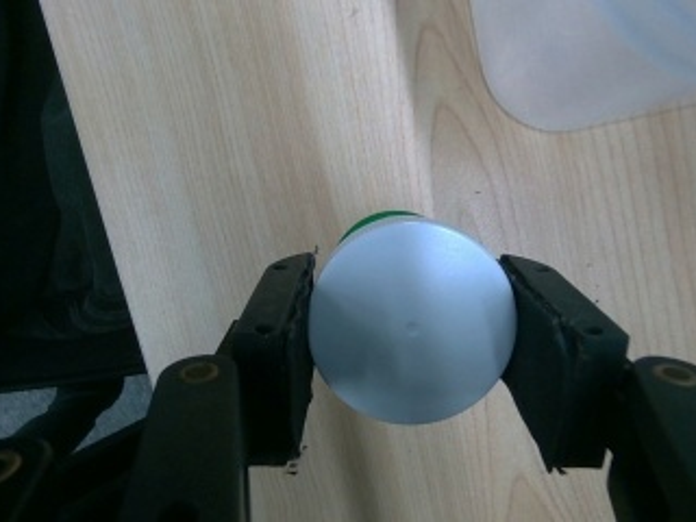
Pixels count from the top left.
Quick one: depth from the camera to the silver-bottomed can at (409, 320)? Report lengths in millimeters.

87 mm

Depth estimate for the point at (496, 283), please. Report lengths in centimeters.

8.7 cm

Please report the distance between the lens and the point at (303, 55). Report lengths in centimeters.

17.0 cm

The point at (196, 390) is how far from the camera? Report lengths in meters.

0.066 m

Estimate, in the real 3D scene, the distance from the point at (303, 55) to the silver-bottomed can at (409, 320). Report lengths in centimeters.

12.2 cm

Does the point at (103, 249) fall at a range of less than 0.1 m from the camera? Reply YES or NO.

NO

